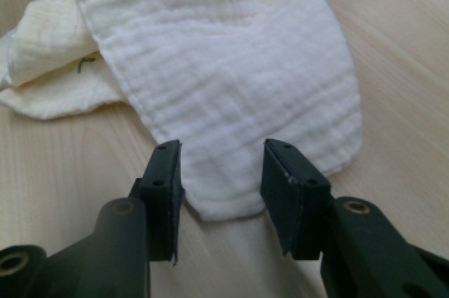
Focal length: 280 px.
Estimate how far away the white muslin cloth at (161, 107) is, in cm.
13.6
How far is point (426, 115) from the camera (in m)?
0.118
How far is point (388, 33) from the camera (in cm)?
14.4
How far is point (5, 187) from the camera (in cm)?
12.2
